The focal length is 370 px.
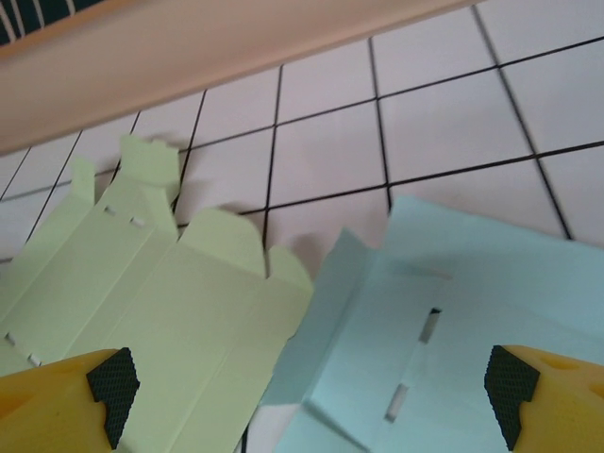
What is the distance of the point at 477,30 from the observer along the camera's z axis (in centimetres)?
33.4

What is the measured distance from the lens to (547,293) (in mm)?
203

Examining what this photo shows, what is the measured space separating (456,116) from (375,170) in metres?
0.077

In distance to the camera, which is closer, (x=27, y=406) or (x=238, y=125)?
(x=27, y=406)

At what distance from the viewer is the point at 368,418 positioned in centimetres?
20.3

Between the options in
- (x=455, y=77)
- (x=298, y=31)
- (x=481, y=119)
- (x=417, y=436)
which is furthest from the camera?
(x=298, y=31)

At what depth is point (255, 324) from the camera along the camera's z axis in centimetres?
25.8

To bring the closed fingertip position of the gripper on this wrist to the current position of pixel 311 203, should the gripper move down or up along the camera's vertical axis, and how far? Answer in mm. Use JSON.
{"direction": "up", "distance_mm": 56}

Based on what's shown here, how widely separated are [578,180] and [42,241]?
0.485 metres

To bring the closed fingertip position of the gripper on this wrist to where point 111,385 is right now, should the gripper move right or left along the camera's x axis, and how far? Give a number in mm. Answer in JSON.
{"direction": "left", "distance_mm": 45}

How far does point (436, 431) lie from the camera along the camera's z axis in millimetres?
188

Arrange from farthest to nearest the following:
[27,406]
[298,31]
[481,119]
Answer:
[298,31], [481,119], [27,406]

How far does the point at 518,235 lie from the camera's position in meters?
0.225

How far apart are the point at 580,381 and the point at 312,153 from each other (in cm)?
27.7

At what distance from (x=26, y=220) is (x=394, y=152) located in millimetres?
430

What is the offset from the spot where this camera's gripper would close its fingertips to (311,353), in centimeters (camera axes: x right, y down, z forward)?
(0.4, 3.7, 12.5)

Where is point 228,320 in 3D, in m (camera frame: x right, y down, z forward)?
(-0.052, 0.064, 0.267)

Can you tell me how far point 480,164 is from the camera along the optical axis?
260mm

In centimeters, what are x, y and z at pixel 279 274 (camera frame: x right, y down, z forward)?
(-1.6, 3.2, 27.3)

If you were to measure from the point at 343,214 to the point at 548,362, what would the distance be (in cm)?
20.7

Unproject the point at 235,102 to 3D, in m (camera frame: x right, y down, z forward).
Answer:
(-0.073, -0.141, 0.410)

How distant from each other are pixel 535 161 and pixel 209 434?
0.903ft

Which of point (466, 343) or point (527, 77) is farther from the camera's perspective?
point (527, 77)

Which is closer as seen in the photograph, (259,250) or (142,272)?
(259,250)

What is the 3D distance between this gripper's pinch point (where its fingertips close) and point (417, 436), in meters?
0.133

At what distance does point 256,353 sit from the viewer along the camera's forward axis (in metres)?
0.246

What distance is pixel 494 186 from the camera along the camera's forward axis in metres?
0.248
